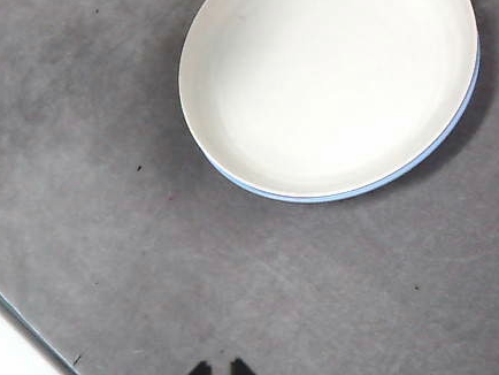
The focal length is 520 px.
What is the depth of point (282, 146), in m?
0.37
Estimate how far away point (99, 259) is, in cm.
40.6
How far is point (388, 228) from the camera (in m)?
0.34
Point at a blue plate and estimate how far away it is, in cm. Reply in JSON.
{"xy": [439, 140], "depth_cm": 31.6}
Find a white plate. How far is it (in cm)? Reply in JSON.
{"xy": [330, 84], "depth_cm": 37.2}
